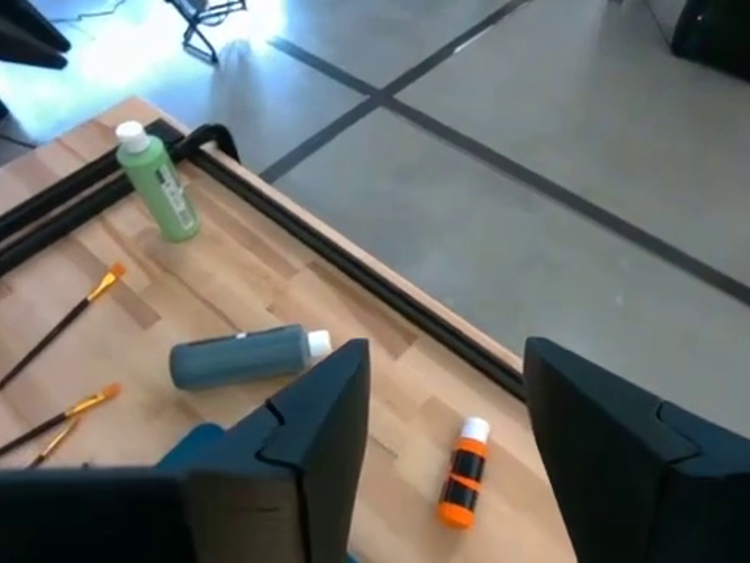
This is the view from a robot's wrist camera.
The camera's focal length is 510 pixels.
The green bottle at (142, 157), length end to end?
approx. 160 mm
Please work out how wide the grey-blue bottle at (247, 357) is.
approx. 47 mm
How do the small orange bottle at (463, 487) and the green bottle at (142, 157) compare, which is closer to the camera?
the small orange bottle
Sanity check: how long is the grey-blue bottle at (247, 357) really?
approx. 161 mm
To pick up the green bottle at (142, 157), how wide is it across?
approx. 49 mm
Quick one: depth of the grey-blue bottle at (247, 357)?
approx. 522 mm
